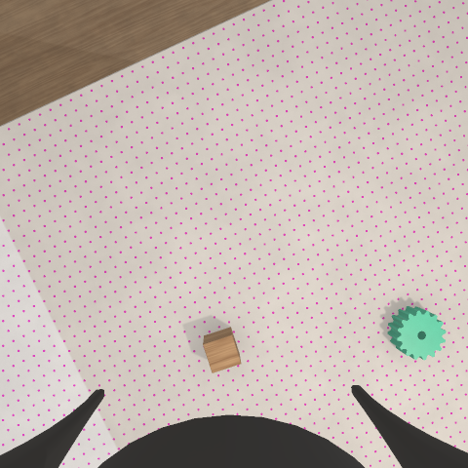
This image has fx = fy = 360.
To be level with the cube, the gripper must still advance 22.5 cm.
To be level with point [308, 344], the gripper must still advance 25.9 cm.
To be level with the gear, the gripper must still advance 23.9 cm.
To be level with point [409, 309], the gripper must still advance 25.4 cm.
